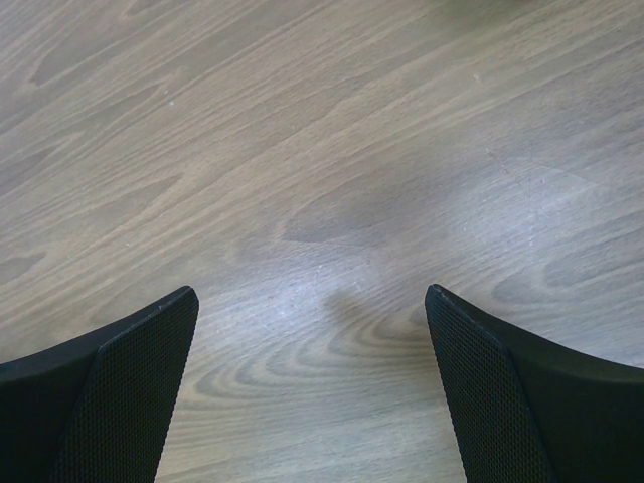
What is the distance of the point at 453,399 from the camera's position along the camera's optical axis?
0.391ft

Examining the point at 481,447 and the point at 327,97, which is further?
the point at 327,97

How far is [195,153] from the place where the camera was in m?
0.260

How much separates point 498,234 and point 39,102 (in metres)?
0.363

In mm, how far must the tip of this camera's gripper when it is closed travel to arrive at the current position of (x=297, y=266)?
78

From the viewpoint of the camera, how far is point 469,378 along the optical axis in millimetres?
105

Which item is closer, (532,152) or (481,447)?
(481,447)

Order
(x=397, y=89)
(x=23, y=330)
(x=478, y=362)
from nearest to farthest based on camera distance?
(x=478, y=362)
(x=397, y=89)
(x=23, y=330)

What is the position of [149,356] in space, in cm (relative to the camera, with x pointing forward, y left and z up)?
(11.0, 4.9, -3.2)

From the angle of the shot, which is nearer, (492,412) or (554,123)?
(492,412)

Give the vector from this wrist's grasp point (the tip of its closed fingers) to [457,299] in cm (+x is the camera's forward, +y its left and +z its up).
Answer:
(-2.2, -4.9, 0.2)

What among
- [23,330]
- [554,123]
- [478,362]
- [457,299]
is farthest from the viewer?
[23,330]

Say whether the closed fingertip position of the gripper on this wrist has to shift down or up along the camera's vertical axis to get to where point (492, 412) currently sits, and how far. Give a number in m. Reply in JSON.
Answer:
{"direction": "down", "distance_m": 0.019}

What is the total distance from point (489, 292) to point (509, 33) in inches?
5.22

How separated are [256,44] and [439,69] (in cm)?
11.9

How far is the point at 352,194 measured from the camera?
0.219 metres

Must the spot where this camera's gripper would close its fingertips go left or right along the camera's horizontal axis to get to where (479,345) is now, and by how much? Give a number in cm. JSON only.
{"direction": "right", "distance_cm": 4.5}

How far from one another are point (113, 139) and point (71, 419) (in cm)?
26.0

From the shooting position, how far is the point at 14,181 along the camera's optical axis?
320 mm

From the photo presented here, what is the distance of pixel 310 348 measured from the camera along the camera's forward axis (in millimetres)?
218

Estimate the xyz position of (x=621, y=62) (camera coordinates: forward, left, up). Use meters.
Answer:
(0.182, -0.138, 0.084)

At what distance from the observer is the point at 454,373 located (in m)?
0.118

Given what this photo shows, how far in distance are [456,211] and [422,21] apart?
0.359 feet

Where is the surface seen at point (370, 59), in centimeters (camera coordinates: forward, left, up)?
(22.5, -2.6, 10.5)

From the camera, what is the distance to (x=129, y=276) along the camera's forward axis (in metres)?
0.267

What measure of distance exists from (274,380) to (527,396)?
6.67 inches

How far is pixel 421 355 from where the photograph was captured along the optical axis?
0.647ft
